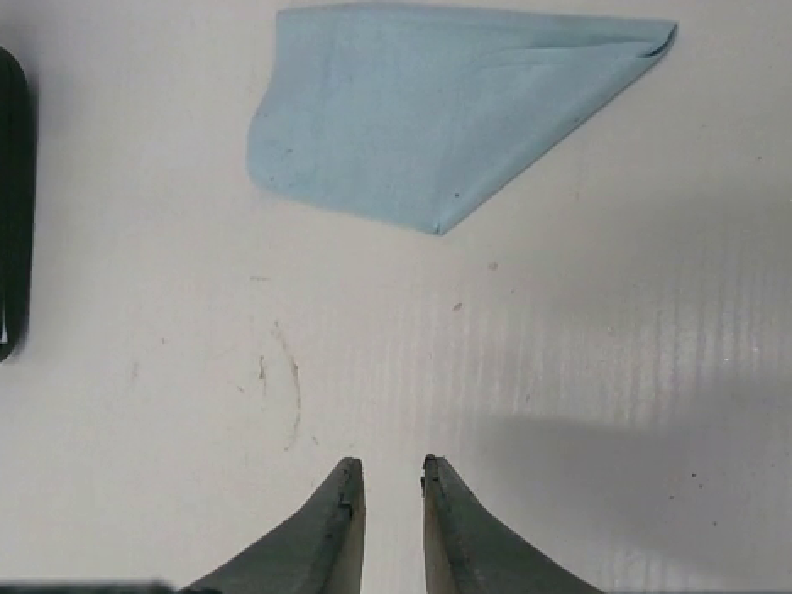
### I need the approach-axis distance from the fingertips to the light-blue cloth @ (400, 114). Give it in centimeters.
12.2 centimeters

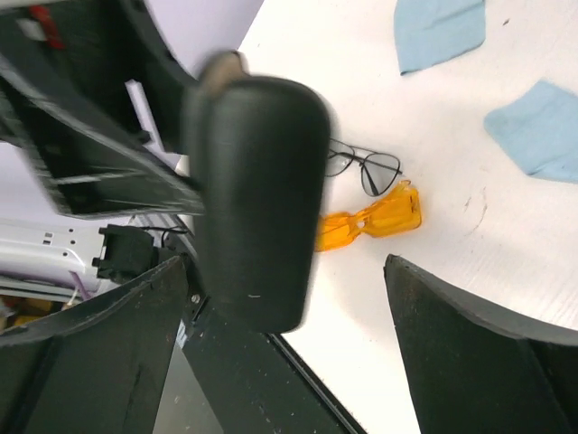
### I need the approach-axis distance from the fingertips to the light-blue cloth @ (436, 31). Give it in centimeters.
35.1 centimeters

